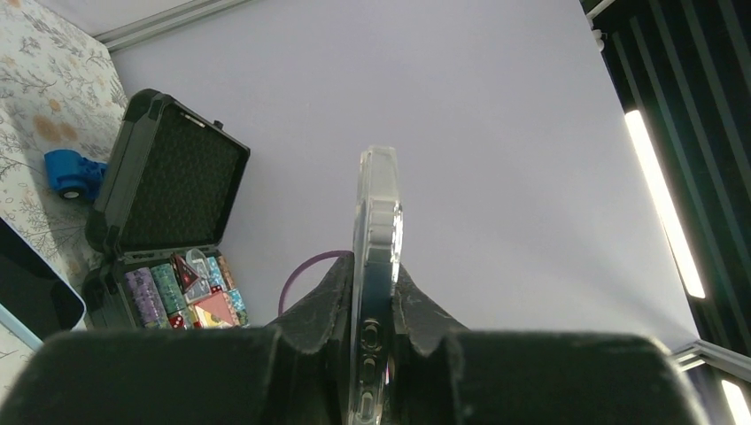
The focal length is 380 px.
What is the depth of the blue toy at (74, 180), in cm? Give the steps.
True size ~ 6.1 cm
Edges: (74, 199), (76, 152)
Size in the image = sqrt((76 - 74)**2 + (199 - 152)**2) = 47 px
Depth = focal length * true size / size in the image = 380 * 6.1 / 47 = 49.3 cm
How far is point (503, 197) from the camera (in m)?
0.80
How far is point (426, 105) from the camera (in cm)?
79.1
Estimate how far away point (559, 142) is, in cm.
79.3
